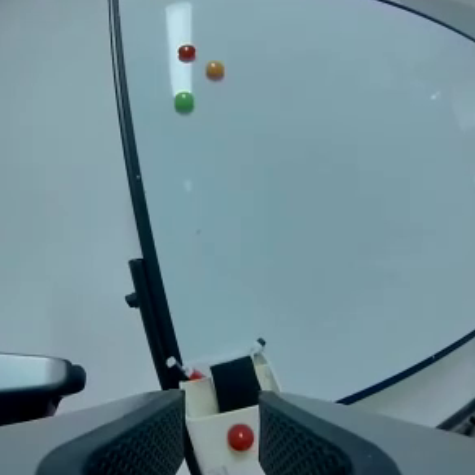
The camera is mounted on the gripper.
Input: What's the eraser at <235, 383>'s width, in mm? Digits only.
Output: 50
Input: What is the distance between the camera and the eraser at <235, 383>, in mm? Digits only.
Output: 275
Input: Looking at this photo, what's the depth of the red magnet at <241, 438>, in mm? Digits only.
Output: 241
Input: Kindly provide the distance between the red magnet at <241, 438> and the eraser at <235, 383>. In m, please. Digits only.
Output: 0.063
